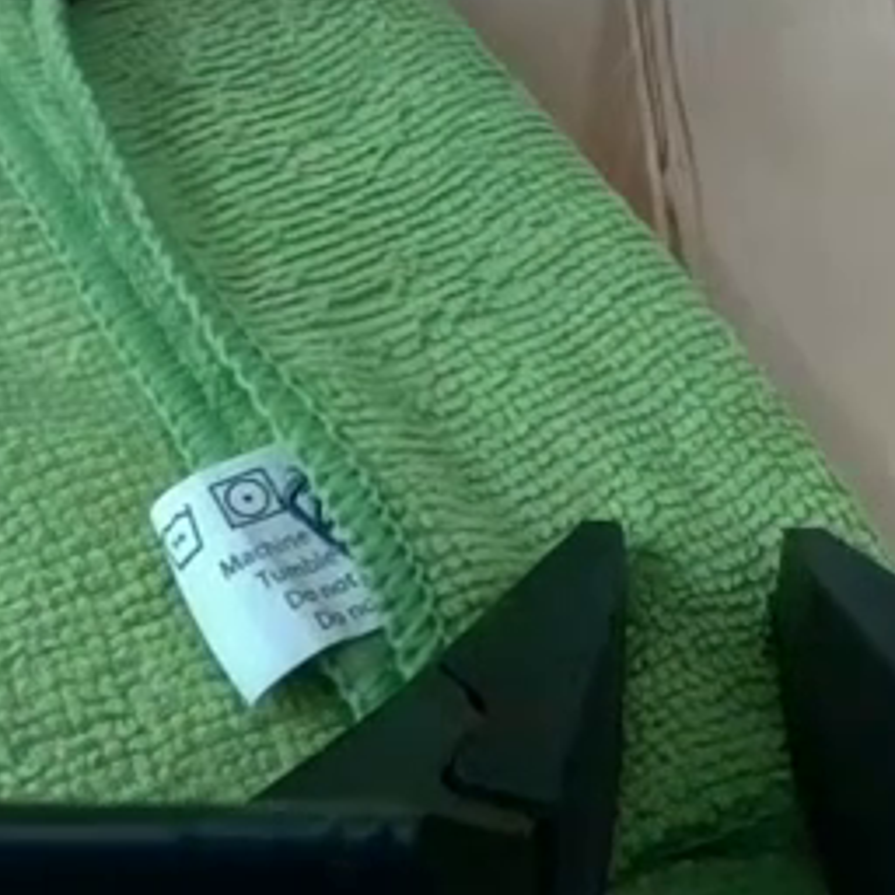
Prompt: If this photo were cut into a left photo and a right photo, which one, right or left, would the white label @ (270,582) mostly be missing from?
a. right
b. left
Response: a.

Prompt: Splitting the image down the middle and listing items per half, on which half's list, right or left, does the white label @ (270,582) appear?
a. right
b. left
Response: b.

